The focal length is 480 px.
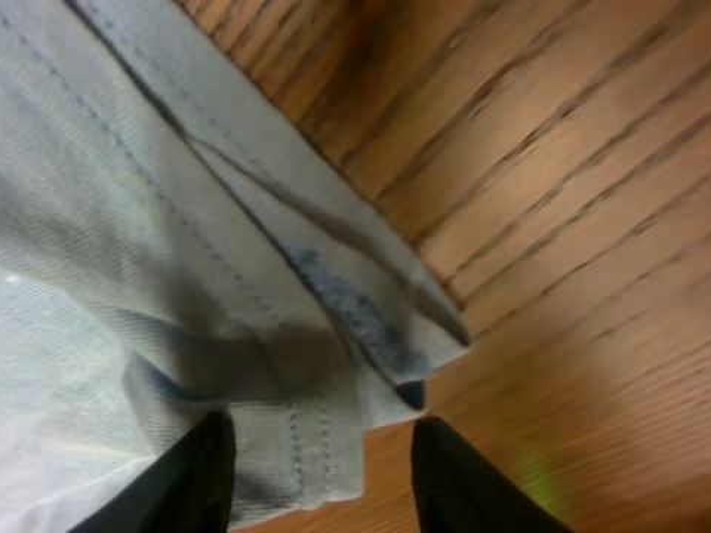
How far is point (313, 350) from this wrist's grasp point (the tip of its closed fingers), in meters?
0.019

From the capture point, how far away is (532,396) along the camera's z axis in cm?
12.8

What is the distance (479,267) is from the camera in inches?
4.00

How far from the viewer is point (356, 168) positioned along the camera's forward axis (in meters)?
0.088

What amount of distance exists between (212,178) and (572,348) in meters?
0.090

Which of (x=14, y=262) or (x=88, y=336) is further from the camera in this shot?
(x=88, y=336)

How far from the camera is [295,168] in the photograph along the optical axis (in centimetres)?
8.5

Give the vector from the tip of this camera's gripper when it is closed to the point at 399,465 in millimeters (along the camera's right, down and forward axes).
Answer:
(20, 27, 54)

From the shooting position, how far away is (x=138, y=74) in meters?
0.073

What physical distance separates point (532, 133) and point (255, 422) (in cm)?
8.5

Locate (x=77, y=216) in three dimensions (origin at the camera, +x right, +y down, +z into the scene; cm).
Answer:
(-5.0, -0.9, 8.3)

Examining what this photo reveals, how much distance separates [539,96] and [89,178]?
0.077m

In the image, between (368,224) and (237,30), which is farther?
(368,224)

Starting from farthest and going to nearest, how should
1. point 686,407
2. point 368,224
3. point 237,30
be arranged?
point 686,407
point 368,224
point 237,30

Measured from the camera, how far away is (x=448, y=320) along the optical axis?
0.107 m

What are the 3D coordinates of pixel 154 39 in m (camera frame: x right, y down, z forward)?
(-0.030, -0.034, 0.070)

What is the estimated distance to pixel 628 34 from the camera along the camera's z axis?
75 mm

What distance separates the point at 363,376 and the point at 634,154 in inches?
2.70

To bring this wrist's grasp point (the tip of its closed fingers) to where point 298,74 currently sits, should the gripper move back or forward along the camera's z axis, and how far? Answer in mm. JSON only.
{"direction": "back", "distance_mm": 18}

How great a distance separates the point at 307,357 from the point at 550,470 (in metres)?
0.093

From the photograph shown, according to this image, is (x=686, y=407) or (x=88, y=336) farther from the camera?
(x=686, y=407)

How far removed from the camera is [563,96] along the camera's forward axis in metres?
0.080

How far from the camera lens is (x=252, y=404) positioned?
0.109 metres

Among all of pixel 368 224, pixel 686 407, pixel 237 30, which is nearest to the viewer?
pixel 237 30

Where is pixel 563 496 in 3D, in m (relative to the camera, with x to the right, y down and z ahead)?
(0.067, 0.074, 0.159)

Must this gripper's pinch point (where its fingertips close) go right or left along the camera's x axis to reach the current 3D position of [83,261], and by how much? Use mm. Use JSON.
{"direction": "left", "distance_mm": 44}

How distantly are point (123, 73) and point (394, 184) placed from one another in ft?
0.161
